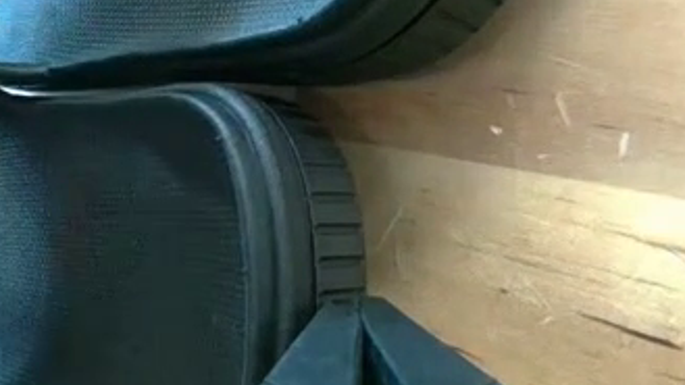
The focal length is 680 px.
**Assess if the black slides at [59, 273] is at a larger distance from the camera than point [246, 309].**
yes

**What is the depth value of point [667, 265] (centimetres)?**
The depth is 9.2 cm.

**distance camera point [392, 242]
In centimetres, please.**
Around 12.0 cm.

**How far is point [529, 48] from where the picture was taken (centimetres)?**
Point [529, 48] sits about 10.7 cm away.

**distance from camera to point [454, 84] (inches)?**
Maybe 4.5 in.

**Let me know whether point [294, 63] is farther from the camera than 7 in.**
no

